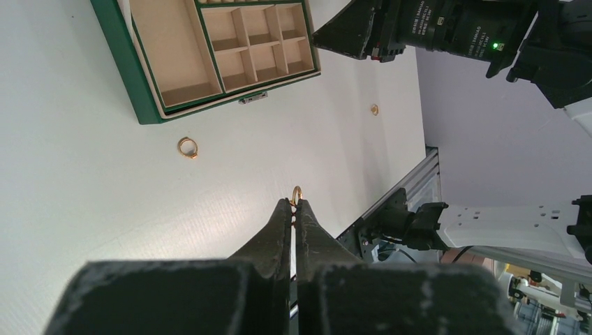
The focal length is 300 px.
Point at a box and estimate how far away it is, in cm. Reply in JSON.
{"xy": [206, 52], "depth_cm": 29.4}
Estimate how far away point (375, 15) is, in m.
0.309
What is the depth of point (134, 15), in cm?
25.0
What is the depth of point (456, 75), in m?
0.738
